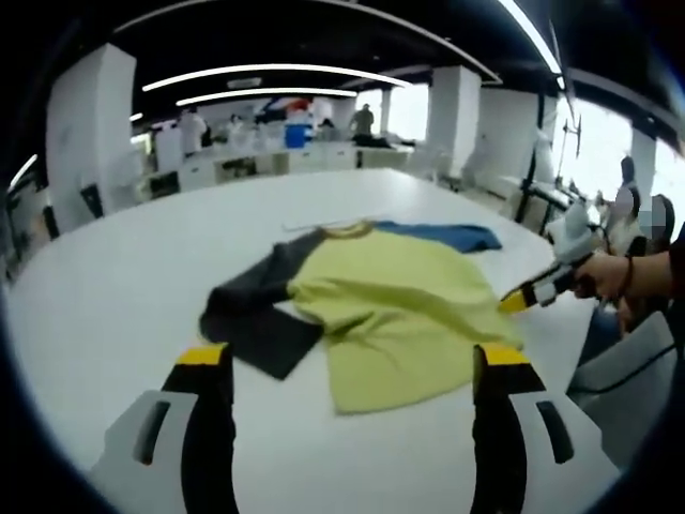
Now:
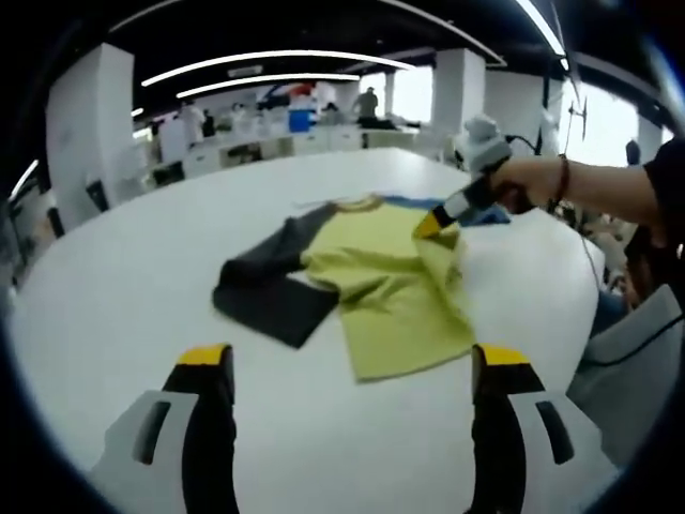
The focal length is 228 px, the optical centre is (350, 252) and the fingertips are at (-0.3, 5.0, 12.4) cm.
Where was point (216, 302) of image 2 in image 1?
[202, 329]
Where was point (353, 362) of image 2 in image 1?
[335, 396]
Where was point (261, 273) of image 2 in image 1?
[247, 302]
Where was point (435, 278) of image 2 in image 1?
[421, 313]
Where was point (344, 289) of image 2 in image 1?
[330, 322]
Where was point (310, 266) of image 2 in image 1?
[297, 296]
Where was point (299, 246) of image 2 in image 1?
[286, 275]
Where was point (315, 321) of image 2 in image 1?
[299, 354]
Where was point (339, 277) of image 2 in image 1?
[326, 310]
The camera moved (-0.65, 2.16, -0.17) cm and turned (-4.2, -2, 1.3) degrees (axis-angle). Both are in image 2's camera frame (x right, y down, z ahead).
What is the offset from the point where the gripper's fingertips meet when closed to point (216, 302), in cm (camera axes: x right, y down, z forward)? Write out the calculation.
In image 1: (202, 329)
Lens distortion: too large to triangulate
Estimated depth: about 24.7 cm
Right of the camera: about -16.9 cm
Down from the camera: about 6.4 cm
Offset = (right, down, depth) - fingertips = (-16.9, 6.4, 24.7) - (-0.3, 5.0, 12.4) = (-16.6, 1.4, 12.3) cm
Would closing now pinch that exact spot? no
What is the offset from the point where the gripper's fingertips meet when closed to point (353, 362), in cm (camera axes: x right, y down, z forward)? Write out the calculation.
In image 1: (335, 396)
Lens distortion: too large to triangulate
Estimated depth: about 20.5 cm
Right of the camera: about 0.2 cm
Down from the camera: about 10.8 cm
Offset = (right, down, depth) - fingertips = (0.2, 10.8, 20.5) - (-0.3, 5.0, 12.4) = (0.5, 5.8, 8.1) cm
Would closing now pinch that exact spot? no
